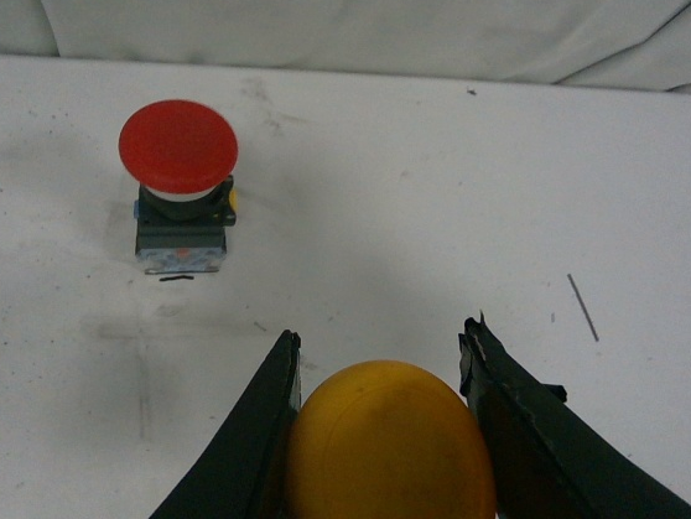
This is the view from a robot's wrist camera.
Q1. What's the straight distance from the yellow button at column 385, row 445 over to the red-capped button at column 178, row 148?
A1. 11.7 cm

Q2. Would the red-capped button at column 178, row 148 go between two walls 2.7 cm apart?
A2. no

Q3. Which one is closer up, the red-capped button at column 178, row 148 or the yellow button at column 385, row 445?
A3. the yellow button

